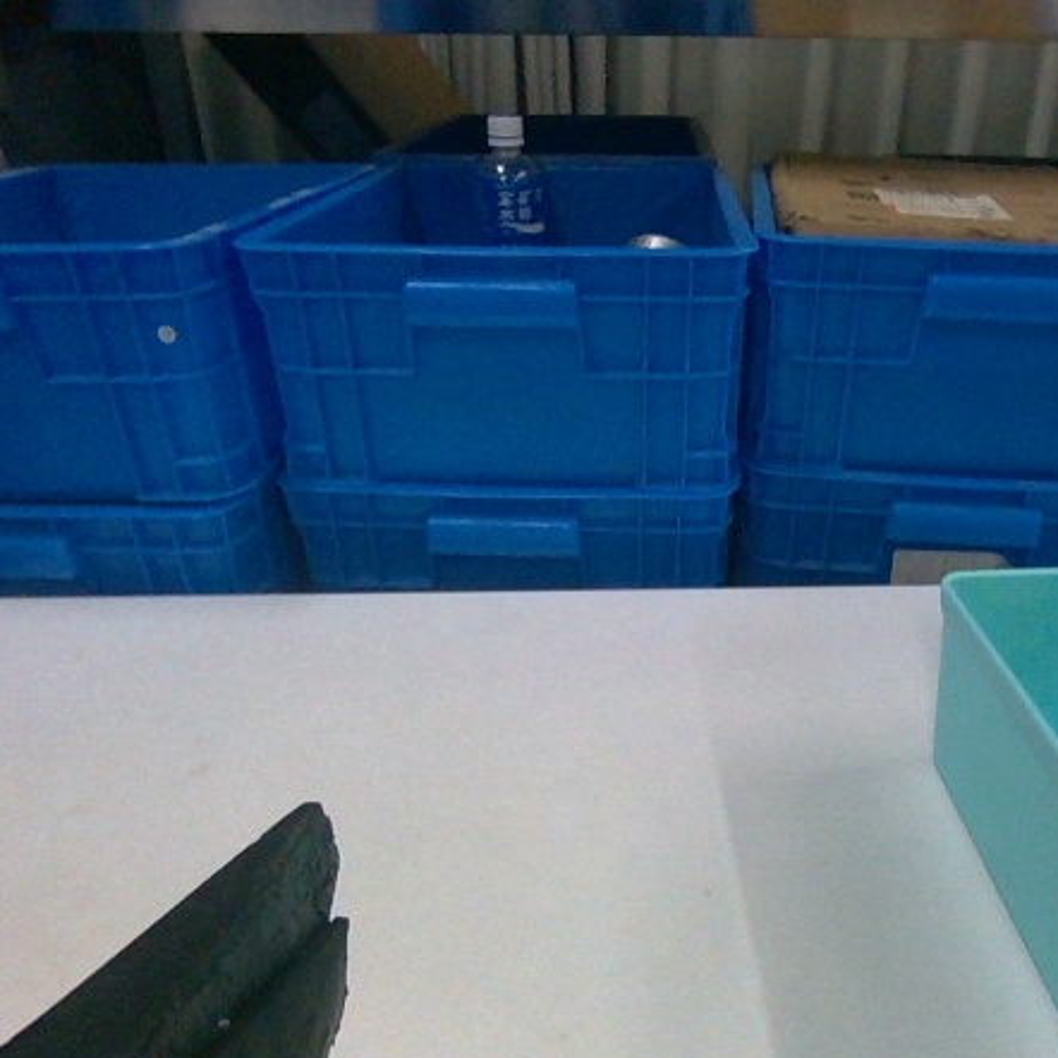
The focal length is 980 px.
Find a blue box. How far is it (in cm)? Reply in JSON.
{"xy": [444, 357], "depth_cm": 60.7}
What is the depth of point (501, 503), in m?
0.66
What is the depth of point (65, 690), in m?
0.54
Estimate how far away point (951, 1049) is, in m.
0.36
